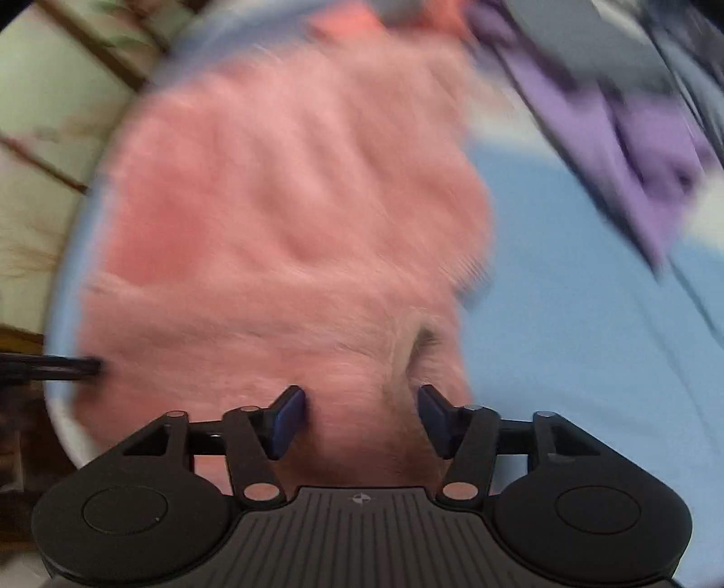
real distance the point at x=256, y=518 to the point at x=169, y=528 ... 16 millimeters
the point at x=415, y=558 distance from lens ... 42 millimeters
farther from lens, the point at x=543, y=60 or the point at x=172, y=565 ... the point at x=543, y=60
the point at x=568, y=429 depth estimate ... 78 millimeters
